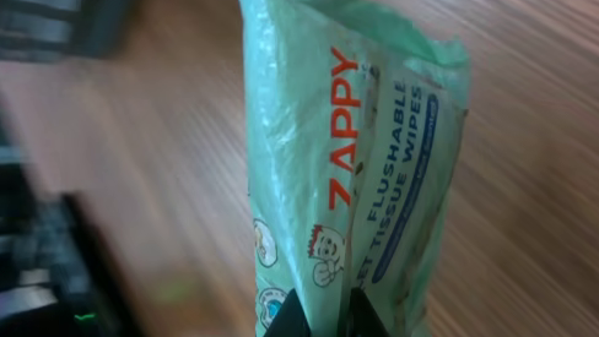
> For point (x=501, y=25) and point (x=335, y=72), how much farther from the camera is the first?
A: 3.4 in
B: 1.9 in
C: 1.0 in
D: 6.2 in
A
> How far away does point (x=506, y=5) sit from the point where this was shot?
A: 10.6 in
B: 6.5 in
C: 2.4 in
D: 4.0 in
B
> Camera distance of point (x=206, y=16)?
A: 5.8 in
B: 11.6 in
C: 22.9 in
B
